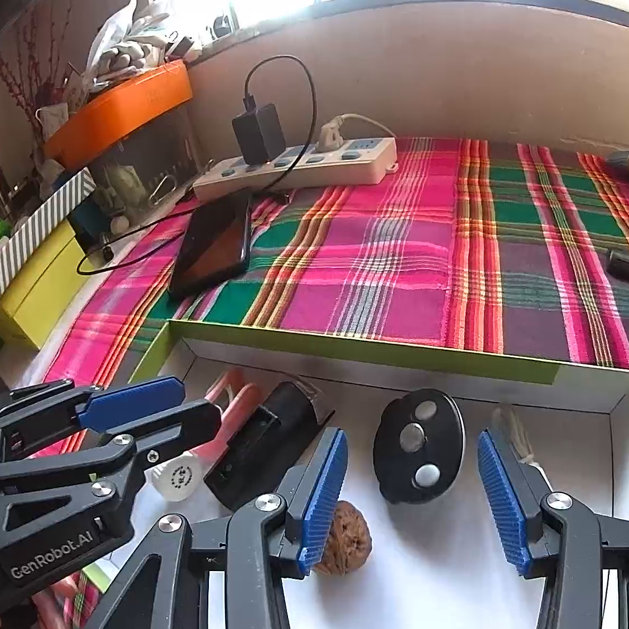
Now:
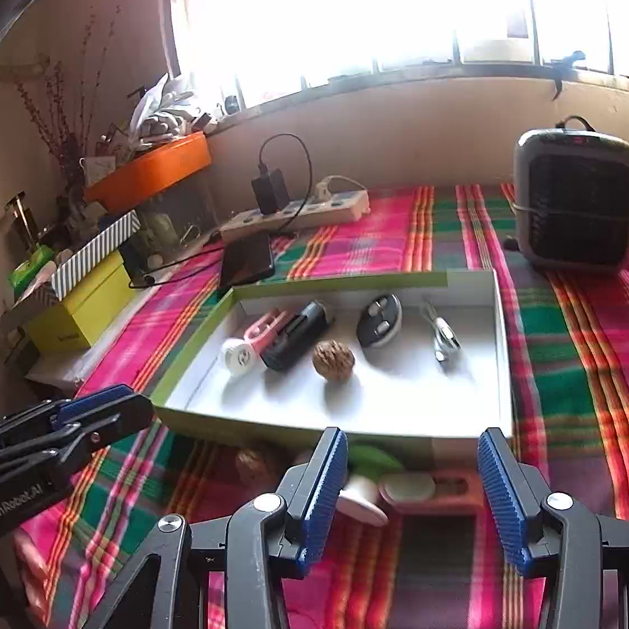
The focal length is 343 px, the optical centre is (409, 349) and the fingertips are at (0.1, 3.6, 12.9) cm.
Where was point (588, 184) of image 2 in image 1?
out of view
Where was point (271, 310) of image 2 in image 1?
[229, 371]
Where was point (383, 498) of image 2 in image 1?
out of view
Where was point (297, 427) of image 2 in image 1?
out of view
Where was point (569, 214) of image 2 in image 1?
out of view
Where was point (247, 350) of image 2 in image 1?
[187, 465]
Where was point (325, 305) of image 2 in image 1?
[314, 391]
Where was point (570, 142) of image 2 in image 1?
out of view
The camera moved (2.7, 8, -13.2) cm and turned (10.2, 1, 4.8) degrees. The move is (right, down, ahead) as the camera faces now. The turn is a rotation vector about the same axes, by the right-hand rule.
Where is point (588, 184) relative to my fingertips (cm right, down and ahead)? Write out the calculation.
Same point in image 1: out of view, so can't triangulate
Depth ≈ 22.8 cm
Right of the camera ≈ 14.6 cm
Down from the camera ≈ -13.5 cm
From the fingertips = (right, down, depth) - fingertips = (14.6, -13.5, 22.8) - (0.1, 3.6, 12.9) = (14.5, -17.1, 9.9) cm
Between the fingers? no
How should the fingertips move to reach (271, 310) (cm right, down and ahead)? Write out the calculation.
Same point in image 1: (229, 371)
Lens distortion: large, but it mostly cancels out here
With the camera's turn undone = (229, 371) rotated by (-10.2, -1, -4.8) degrees = (221, 450)
Parallax in y = 450 - 310 = 140 px
Pixels from centre = 450 - 349 = 101 px
Depth = (focal length · move down - pixels from centre · move ahead) / parallax = (343 · 8 - 101 · (-13.2)) / 140 = (2744 - (-1333.2)) / 140 = 4077.2 / 140 = 29.1 cm
Right of the camera ≈ -12.5 cm
Down from the camera ≈ -3.5 cm
From the fingertips = (right, down, depth) - fingertips = (-12.5, -3.5, 29.1) - (0.1, 3.6, 12.9) = (-12.6, -7.1, 16.2) cm
Between the fingers? no
